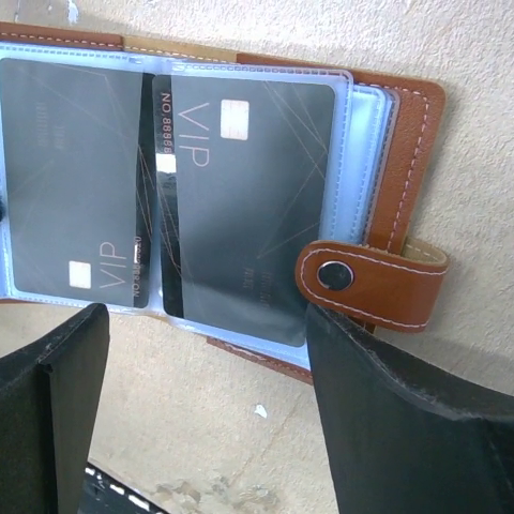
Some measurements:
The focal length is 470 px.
**From this vantage point, how far off is the card holder at (406, 106) (centimetres)? Round it. Spell it out.**
twelve centimetres

**From this vantage point, how far off is the black credit card at (75, 107) (centimetres)? Round it. Spell it out.**
fifteen centimetres

**From this vantage point, how far off is the wallet at (375, 278) (centimetres)? Round it. Spell it out.**
thirteen centimetres

**Is the gripper currently to the right of the card holder at (406, 106), so that it must move left? Yes or no?**
no

**Lateral offset direction of the black credit card at (75, 107) relative to the TCP: left or right?**
left

**Give me the side offset to the wallet at (375, 278), measured from the fingertips. In centimetres, please. Round it. Spell it out.**
right five centimetres

